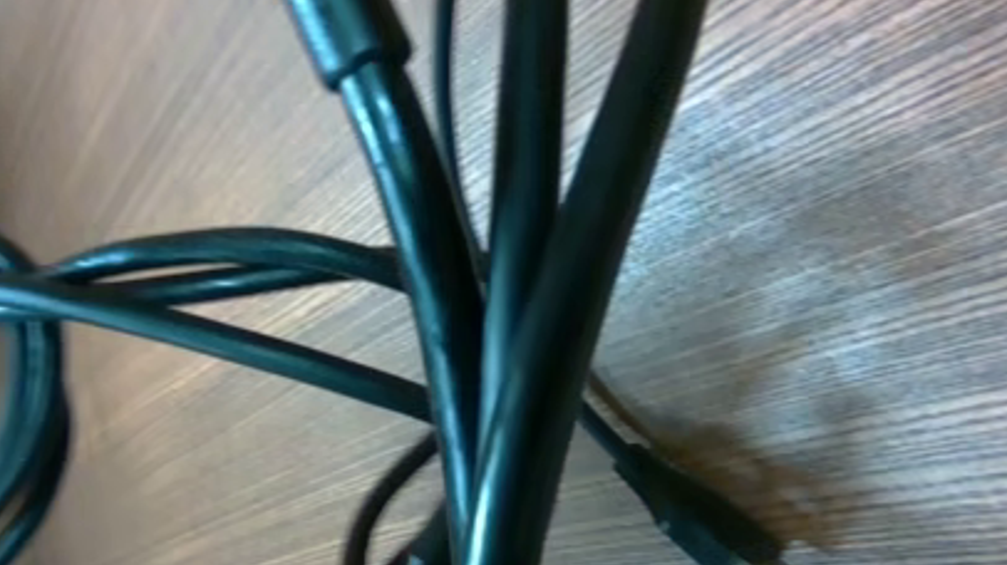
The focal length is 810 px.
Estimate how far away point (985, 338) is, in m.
0.150
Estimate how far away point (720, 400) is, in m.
0.193
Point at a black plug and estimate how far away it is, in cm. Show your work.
Pixel: (715, 534)
Opposite edges: (685, 550), (727, 498)
Apparent size = √((727 − 685)² + (550 − 498)²) = 67 px
Actual size ≈ 1.6 cm
Distance from the camera = focal length × actual size ÷ apparent size = 810 × 1.6 ÷ 67 = 19.3 cm
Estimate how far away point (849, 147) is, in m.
0.165
